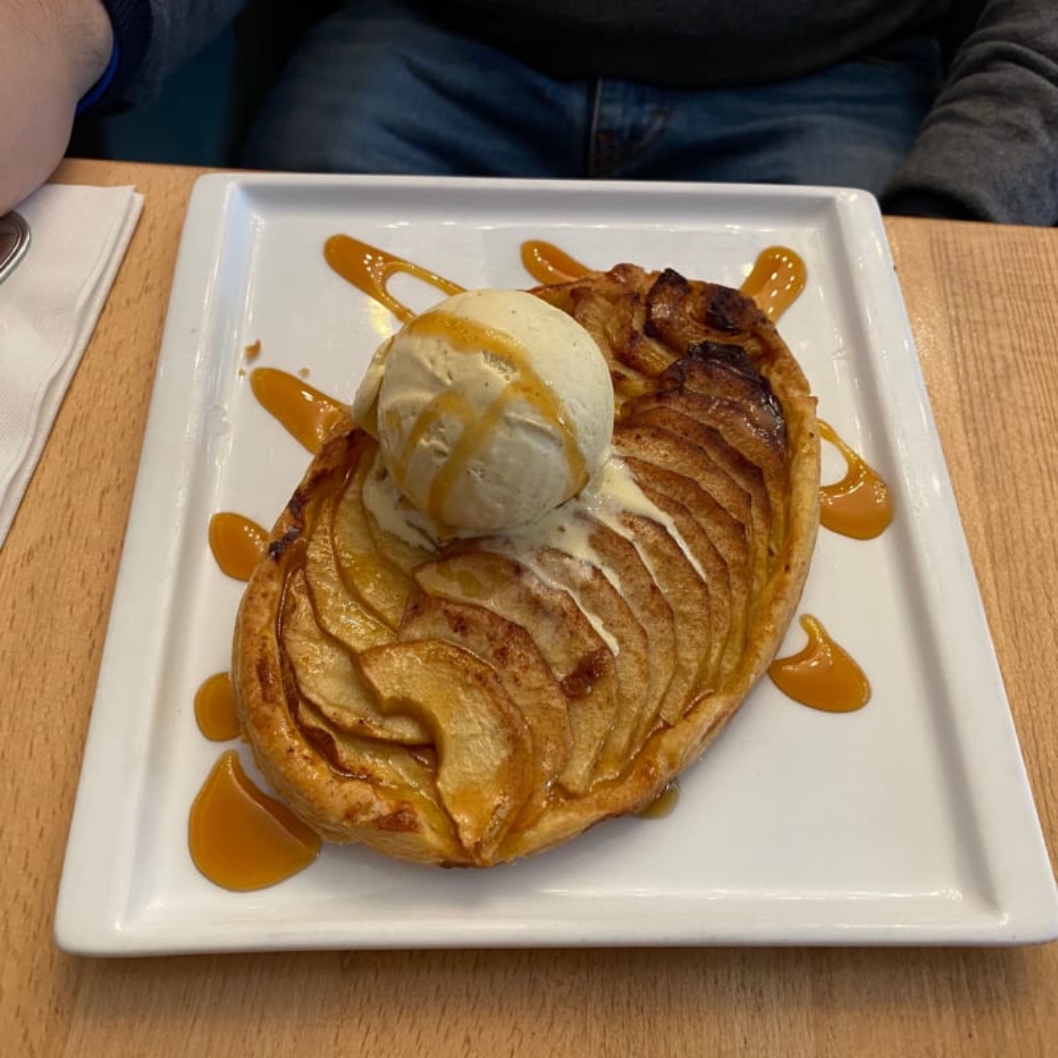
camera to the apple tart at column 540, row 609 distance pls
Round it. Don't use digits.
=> Fifteen inches
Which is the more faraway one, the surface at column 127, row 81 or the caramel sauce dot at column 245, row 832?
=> The surface at column 127, row 81
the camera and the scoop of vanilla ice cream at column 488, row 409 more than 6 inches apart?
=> Yes
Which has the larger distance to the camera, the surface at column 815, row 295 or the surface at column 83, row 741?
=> The surface at column 815, row 295
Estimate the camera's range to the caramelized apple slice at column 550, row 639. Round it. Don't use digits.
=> Fifteen inches
